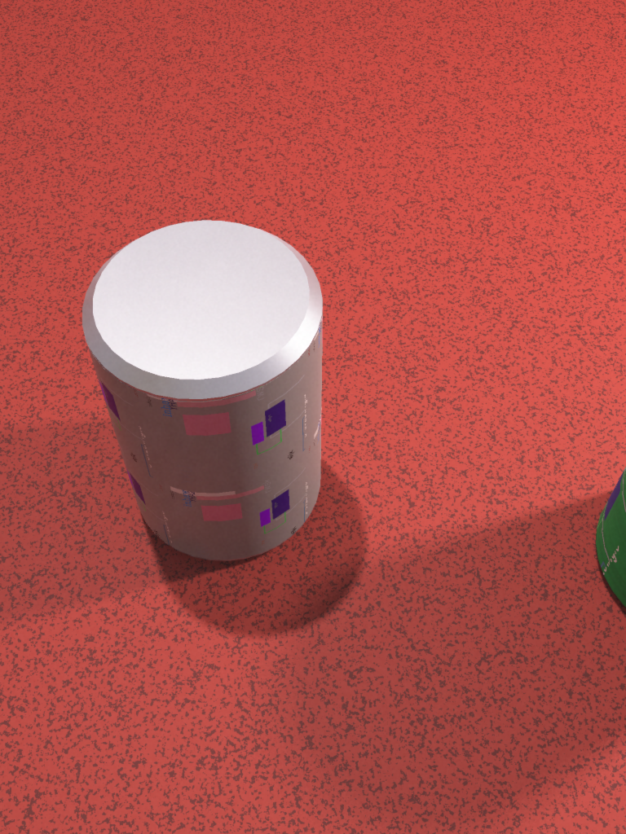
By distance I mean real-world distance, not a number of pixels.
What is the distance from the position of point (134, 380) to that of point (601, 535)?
18.5 cm

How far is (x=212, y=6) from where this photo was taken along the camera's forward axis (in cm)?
57.0

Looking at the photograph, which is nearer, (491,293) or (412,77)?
(491,293)

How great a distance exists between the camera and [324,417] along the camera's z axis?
1.260 feet

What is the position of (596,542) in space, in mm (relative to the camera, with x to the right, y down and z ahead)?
(108, 48, 343)

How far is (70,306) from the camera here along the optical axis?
1.382ft

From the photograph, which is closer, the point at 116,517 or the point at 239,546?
the point at 239,546

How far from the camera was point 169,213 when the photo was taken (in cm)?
45.8

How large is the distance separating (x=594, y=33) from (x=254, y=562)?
1.330ft

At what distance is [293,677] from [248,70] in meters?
0.364

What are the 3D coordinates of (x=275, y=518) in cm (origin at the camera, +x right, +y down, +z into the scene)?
(-1.3, 3.7, 32.6)

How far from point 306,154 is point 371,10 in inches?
5.75

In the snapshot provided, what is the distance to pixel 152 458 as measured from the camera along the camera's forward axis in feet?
0.953

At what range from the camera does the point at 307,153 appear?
486 mm

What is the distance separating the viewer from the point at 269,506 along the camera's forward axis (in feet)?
1.041

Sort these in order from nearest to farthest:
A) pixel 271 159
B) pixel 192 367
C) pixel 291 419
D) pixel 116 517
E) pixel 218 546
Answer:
pixel 192 367 → pixel 291 419 → pixel 218 546 → pixel 116 517 → pixel 271 159

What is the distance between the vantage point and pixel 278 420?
0.280 metres
